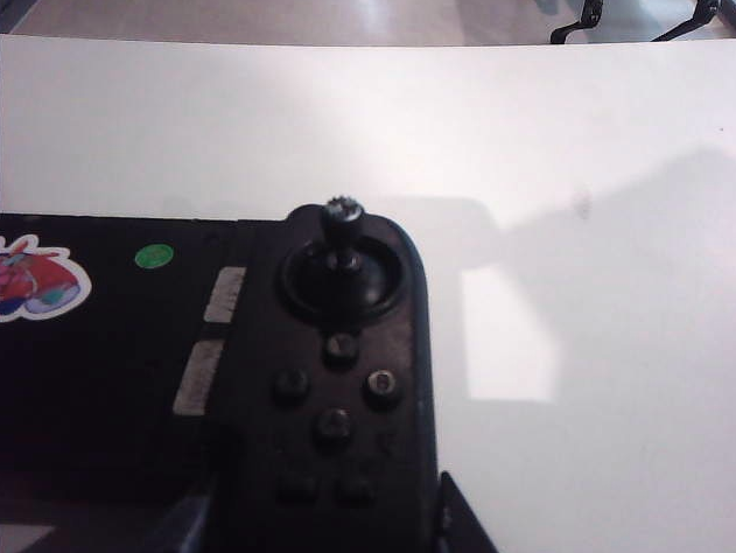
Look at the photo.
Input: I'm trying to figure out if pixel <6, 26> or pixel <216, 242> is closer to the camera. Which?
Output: pixel <216, 242>
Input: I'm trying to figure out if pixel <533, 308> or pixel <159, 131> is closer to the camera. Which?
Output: pixel <533, 308>
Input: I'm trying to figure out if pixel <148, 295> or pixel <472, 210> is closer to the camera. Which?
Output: pixel <148, 295>
